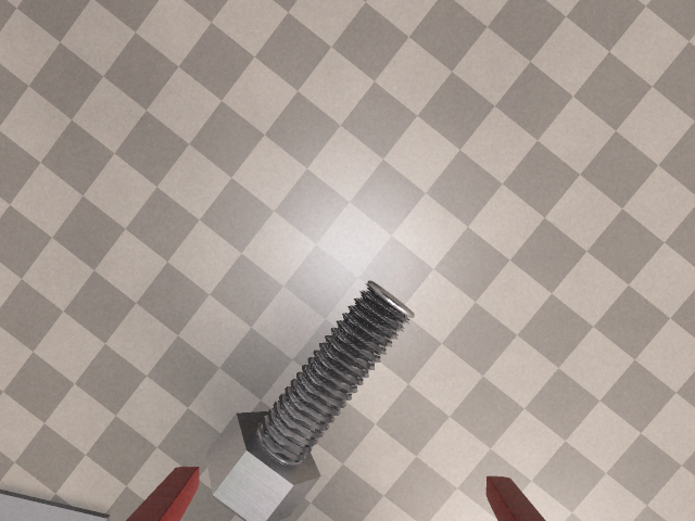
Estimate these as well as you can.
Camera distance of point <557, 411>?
0.170 metres.

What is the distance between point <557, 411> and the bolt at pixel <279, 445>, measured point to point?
0.101 metres.

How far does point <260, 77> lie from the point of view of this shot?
0.165 metres.

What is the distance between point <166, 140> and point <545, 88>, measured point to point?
0.136 metres.

